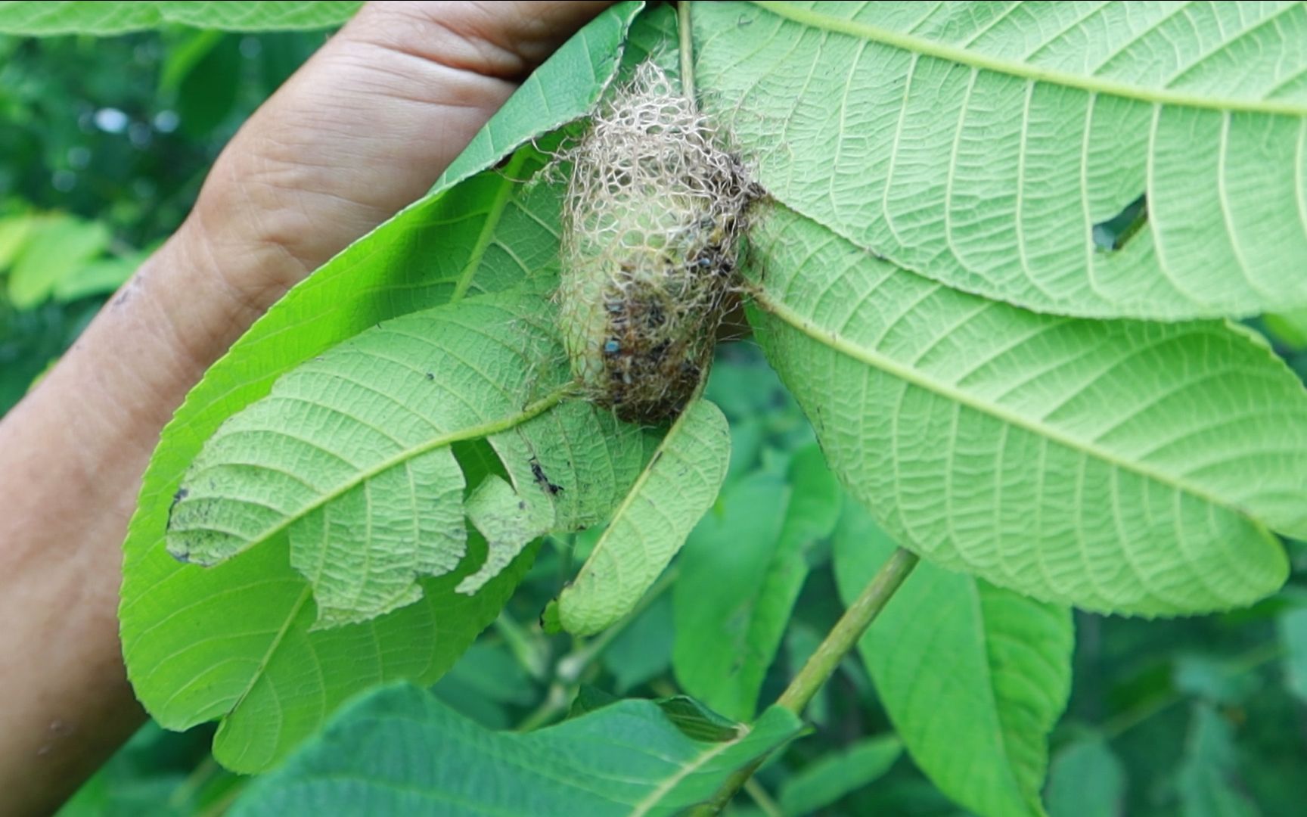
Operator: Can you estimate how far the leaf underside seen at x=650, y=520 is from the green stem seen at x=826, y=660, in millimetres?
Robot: 38 mm.
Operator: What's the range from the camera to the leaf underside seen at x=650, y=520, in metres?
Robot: 0.235 m.
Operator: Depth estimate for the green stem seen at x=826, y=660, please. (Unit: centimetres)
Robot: 23.7 cm.
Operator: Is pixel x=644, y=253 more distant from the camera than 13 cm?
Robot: Yep.
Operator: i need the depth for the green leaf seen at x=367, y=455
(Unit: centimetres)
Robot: 23.3 cm.
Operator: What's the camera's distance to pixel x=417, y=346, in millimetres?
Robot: 243 mm.
